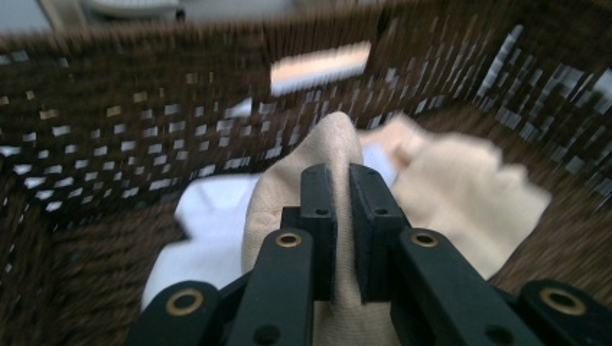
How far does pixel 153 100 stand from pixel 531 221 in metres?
0.23

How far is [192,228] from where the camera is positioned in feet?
0.59

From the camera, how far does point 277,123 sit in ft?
0.71

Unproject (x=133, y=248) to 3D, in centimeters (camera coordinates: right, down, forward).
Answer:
(-10.6, 4.6, 19.0)

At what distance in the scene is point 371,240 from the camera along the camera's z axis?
0.08m

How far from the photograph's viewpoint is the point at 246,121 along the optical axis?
0.20m

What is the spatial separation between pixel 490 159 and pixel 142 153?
250mm

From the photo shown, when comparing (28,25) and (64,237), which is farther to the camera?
(28,25)

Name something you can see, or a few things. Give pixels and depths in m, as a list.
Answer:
- beige cloth (448, 195): 0.200 m

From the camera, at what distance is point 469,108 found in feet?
1.00

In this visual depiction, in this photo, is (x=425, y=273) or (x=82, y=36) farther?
(x=82, y=36)

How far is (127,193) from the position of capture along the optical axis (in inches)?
7.97

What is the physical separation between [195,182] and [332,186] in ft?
0.44

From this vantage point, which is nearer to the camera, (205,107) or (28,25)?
(205,107)

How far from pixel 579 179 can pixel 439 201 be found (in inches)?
6.05

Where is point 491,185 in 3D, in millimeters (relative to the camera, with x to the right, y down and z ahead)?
(115, 8, 194)

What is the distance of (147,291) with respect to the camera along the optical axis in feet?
0.52

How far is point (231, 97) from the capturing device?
189mm
